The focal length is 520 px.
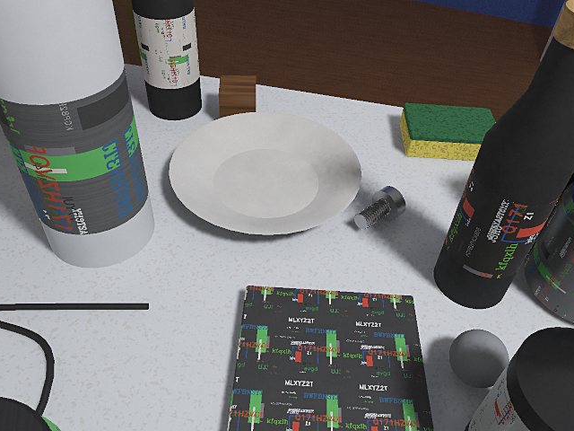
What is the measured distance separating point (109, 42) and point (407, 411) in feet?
0.99

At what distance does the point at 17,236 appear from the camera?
0.45m

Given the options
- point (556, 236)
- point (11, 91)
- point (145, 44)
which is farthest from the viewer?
point (145, 44)

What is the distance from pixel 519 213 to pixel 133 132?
27.7cm

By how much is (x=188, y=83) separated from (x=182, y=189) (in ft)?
0.48

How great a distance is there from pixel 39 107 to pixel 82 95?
0.03m

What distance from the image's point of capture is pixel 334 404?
336 mm

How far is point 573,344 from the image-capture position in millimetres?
247

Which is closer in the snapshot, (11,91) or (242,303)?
(11,91)

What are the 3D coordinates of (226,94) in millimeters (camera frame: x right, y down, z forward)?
(-64, -128, 549)

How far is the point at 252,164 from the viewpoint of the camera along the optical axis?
0.52 meters

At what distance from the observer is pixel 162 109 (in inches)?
22.44

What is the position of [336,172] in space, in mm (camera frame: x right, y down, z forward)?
(49, -42, 507)

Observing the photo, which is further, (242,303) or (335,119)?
(335,119)

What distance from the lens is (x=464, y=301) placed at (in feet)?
1.34

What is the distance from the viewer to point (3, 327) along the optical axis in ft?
1.24

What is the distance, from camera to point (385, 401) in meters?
0.34
